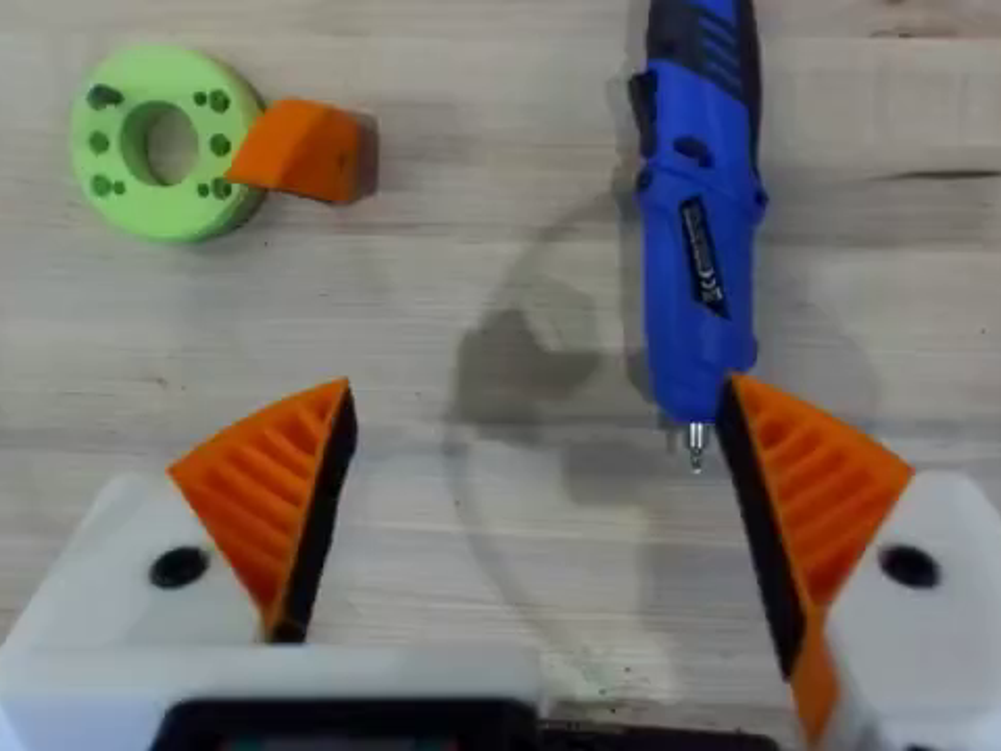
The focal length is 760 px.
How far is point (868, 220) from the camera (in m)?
0.345
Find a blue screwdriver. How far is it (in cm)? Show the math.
Pixel: (697, 84)
Opposite edges: (642, 237), (754, 231)
Span in pixels = √((754 - 642)² + (237 - 231)²) = 112 px
Physical span ≈ 4.6 cm
Depth = focal length × physical span / span in pixels = 760 × 4.6 / 112 = 31.2 cm
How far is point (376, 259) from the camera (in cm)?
36.6
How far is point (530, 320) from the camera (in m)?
0.364
